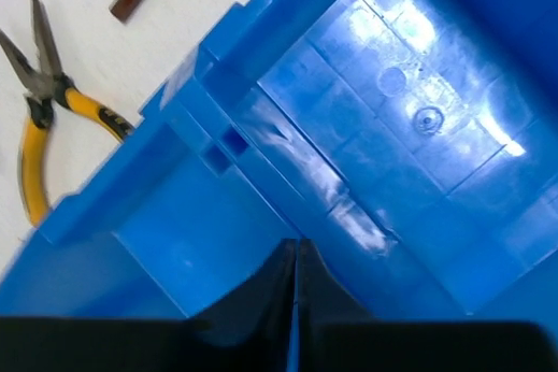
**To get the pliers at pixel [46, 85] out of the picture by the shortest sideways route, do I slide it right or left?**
left

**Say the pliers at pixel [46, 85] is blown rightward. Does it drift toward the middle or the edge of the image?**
the middle

